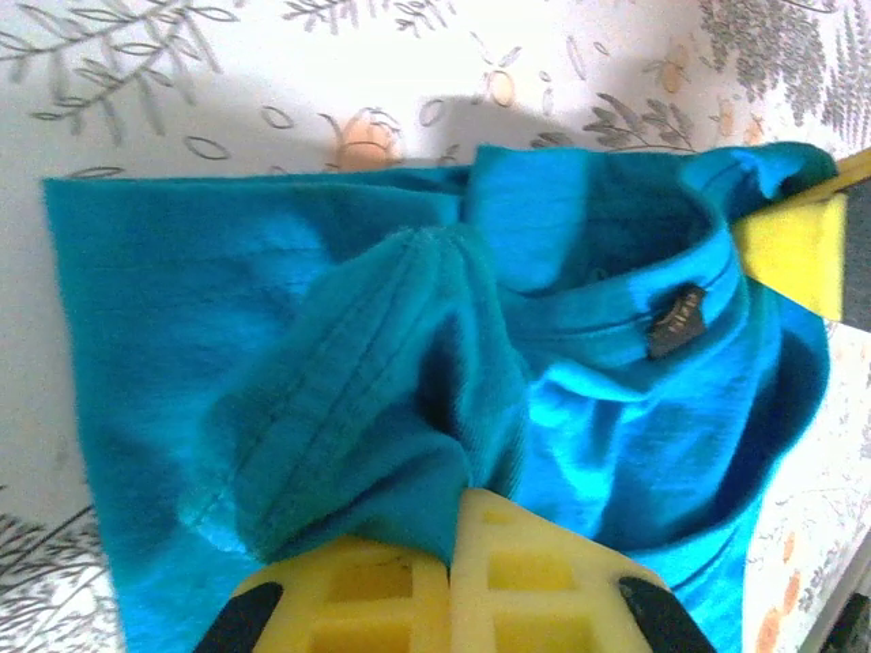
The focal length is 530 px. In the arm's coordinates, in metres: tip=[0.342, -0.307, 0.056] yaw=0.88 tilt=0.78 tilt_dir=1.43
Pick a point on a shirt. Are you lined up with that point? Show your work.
Shirt: at (410, 395)
Spot straight below the gripper: (345, 468)
Offset right in the image ≈ -0.011 m, ignoring height (the point only appears right of the landing spot because of the viewpoint)
Offset up in the image ≈ 0.024 m
Image right, in the arm's axes = (cos(yaw), sin(yaw)) = (cos(0.88), sin(0.88)) = (0.637, 0.771)
Image up, in the arm's axes = (-sin(yaw), cos(yaw)) = (-0.771, 0.637)
Move = offset right * image right + offset up * image up = -0.011 * (0.637, 0.771) + 0.024 * (-0.771, 0.637) = (-0.026, 0.007) m
Target = tip + move = (0.342, -0.307) + (-0.026, 0.007) = (0.316, -0.300) m
Distance to move = sqrt((-0.026)^2 + 0.007^2) = 0.027 m
Lined up (within 0.02 m)? 0.027 >= 0.02, so no
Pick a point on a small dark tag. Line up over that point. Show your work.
Small dark tag: at (675, 316)
Spot straight below the gripper: (345, 468)
Offset right in the image ≈ 0.071 m
Offset up in the image ≈ 0.032 m
Image right, in the arm's axes = (cos(yaw), sin(yaw)) = (cos(0.88), sin(0.88)) = (0.637, 0.771)
Image up, in the arm's axes = (-sin(yaw), cos(yaw)) = (-0.771, 0.637)
Move = offset right * image right + offset up * image up = 0.071 * (0.637, 0.771) + 0.032 * (-0.771, 0.637) = (0.021, 0.075) m
Target = tip + move = (0.342, -0.307) + (0.021, 0.075) = (0.363, -0.232) m
Distance to move = sqrt(0.021^2 + 0.075^2) = 0.078 m
Lined up already (within 0.02 m)? 0.078 >= 0.02, so no
